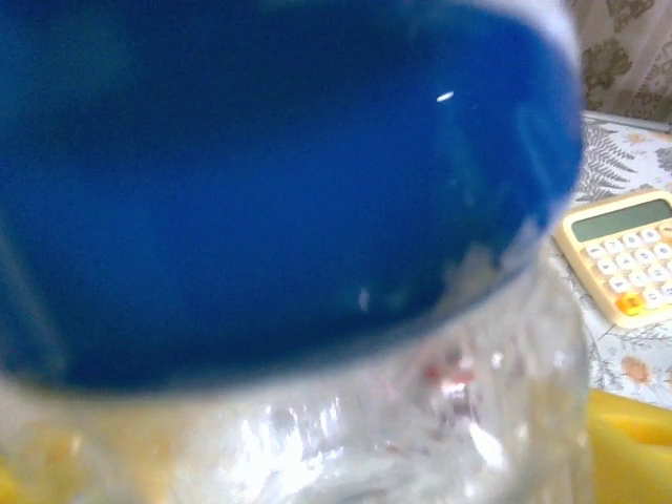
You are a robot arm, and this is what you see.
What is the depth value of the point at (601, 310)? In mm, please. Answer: 374 millimeters.
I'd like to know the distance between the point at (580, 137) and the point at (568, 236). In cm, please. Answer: 18 centimeters.
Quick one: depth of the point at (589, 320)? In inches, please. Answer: 15 inches.
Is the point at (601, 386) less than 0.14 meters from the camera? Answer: No.
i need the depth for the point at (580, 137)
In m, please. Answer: 0.50 meters.
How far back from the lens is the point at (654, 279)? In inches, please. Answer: 14 inches.
